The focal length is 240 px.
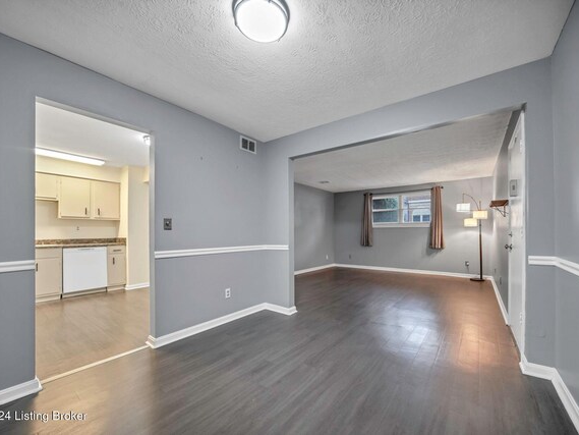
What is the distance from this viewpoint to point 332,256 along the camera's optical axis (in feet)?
26.7

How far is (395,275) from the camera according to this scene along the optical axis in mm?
6310

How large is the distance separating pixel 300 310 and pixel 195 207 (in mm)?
2074

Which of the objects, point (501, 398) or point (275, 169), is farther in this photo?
point (275, 169)

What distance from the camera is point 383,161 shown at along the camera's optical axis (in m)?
4.45

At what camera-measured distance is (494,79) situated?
6.63 feet

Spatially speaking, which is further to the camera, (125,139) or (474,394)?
(125,139)

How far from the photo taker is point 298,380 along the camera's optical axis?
1.88 meters

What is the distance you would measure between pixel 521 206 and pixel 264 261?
10.0 feet

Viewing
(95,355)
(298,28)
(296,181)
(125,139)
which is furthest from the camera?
(296,181)

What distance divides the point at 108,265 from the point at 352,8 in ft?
18.7

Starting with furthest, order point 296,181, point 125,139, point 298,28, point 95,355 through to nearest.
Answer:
point 296,181, point 125,139, point 95,355, point 298,28

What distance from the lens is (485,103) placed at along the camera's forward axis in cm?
205

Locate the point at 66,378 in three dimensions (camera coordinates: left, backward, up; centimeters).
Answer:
(174, -198, -127)

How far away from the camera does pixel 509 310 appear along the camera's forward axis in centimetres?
278

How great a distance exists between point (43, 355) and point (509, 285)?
5023 mm

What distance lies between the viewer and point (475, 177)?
19.0 ft

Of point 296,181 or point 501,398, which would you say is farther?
point 296,181

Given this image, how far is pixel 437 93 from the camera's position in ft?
7.54

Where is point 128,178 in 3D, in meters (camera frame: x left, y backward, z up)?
(3.28, -5.12, 0.79)

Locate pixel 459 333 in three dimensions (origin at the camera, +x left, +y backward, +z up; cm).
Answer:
(-194, -268, -132)

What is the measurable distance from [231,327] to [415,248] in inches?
222

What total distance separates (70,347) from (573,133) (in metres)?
4.49
